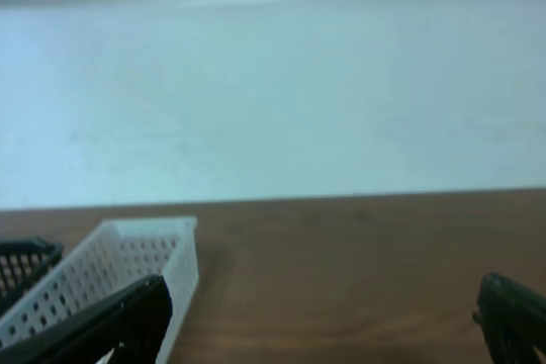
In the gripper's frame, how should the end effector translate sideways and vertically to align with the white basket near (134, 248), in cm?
Left 23.7 cm / down 18.3 cm

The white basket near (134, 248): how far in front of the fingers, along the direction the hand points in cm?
27.2 cm

